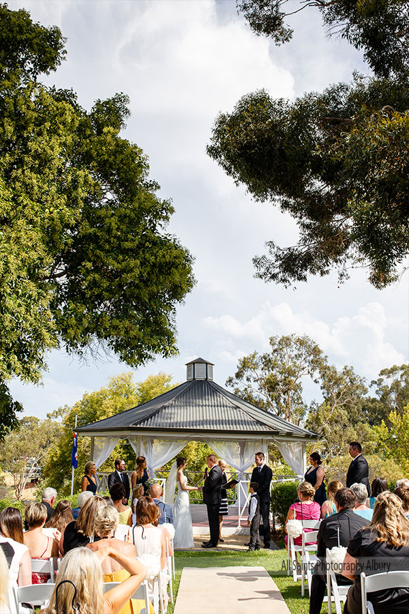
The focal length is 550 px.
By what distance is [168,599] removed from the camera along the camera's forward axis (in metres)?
7.47

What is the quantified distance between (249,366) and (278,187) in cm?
2675

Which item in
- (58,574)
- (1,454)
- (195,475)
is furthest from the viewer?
(1,454)

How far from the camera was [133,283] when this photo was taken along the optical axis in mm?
18266

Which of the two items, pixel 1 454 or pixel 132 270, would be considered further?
pixel 1 454

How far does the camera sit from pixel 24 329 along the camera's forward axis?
15.0m

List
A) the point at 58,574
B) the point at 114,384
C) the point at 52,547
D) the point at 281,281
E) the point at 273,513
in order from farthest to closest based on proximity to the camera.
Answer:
the point at 114,384 > the point at 281,281 > the point at 273,513 > the point at 52,547 > the point at 58,574

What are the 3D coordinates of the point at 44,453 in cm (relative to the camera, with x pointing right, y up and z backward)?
(-1699, -1554, -5881)

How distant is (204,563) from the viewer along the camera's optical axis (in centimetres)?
1049

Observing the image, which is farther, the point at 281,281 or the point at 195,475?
the point at 195,475

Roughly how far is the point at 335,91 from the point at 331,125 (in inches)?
55.9

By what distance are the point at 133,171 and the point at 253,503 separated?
12.3 metres

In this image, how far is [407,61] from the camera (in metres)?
14.1

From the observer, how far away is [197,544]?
13672mm

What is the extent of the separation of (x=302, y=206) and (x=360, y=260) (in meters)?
3.10

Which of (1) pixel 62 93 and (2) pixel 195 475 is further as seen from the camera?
(2) pixel 195 475

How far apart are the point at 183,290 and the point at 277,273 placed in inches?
140

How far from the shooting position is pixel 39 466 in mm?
60719

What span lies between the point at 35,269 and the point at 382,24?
11322mm

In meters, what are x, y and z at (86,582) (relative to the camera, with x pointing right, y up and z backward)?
(-0.64, -1.49, -3.00)

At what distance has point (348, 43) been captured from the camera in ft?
47.5

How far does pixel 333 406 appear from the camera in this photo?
1585 inches

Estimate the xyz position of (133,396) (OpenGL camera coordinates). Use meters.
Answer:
(-4.68, -5.90, -36.69)
